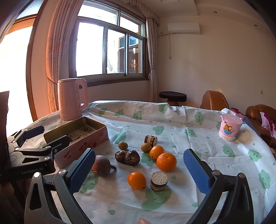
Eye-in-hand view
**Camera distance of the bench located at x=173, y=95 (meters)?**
About 1.99 m.

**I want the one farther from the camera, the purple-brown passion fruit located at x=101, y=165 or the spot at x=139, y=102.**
The spot at x=139, y=102.

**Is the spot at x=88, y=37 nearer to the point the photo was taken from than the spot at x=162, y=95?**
Yes.

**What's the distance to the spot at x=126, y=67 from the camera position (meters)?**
About 1.81 m.

